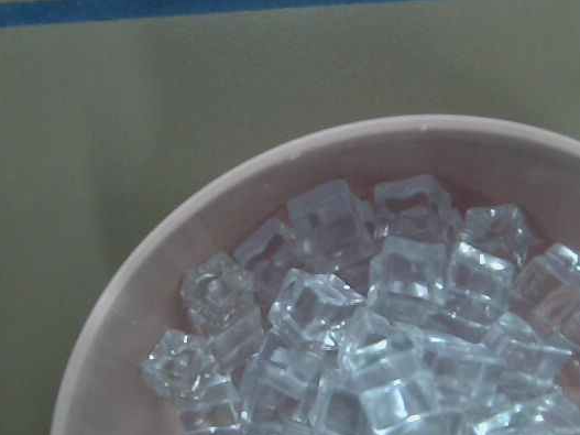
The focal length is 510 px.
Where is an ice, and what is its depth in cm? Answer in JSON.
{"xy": [177, 369], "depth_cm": 18.0}
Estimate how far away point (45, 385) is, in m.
0.234
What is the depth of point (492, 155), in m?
0.140
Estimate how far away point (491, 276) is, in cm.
16.9
